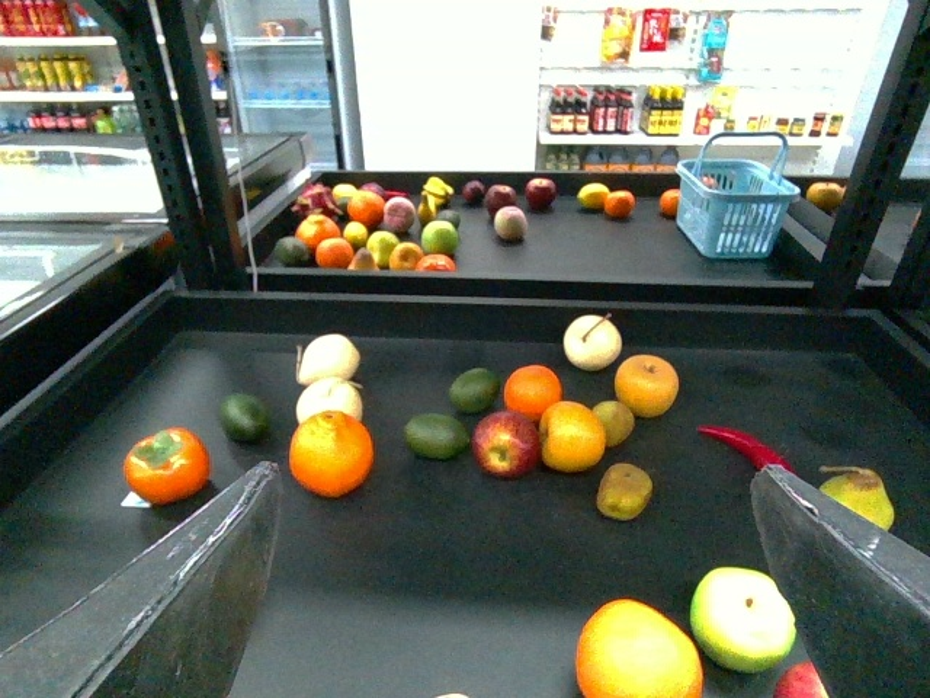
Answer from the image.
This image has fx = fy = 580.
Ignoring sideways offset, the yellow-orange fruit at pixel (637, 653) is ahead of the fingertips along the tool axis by 19.0 centimeters.
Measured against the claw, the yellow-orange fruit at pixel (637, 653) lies right.
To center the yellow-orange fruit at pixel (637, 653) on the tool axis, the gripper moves 12.3 centimeters right and 34.6 centimeters down.
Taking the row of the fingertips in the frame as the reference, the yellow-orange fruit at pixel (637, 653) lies below it.
